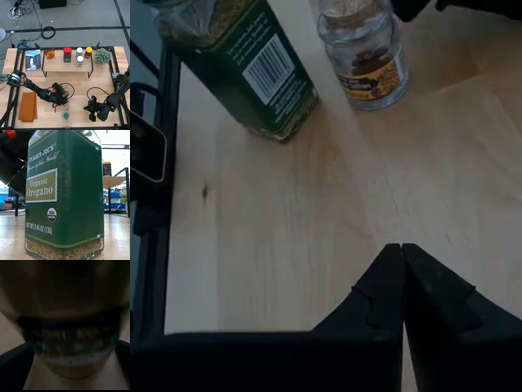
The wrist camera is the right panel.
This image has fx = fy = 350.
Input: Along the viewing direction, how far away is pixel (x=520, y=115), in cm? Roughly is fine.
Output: 17cm
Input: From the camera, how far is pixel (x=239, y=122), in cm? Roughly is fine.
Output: 24cm
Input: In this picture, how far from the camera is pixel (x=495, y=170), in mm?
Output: 164mm
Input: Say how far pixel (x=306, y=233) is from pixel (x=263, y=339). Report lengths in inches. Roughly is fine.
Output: 6in
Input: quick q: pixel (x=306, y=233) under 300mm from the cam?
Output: yes
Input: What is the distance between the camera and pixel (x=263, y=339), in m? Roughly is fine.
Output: 0.04m
